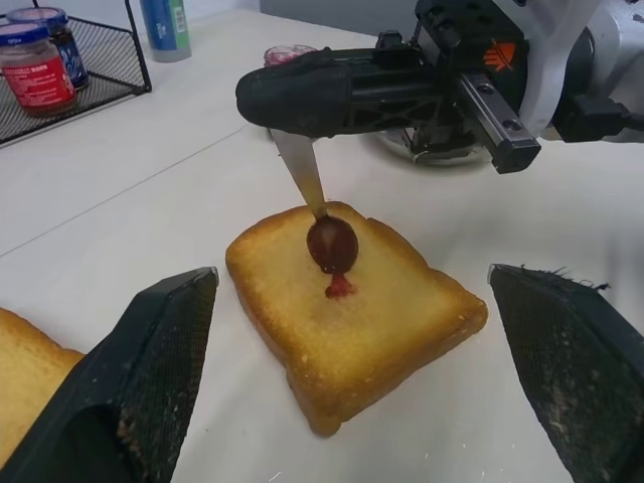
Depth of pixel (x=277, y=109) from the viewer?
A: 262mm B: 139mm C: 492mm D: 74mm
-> B
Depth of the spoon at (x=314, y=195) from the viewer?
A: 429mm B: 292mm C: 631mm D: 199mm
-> D
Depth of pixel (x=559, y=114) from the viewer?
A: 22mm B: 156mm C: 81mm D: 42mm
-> B
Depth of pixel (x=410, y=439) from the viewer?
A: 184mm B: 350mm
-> A
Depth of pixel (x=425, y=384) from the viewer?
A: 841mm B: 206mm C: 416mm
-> B
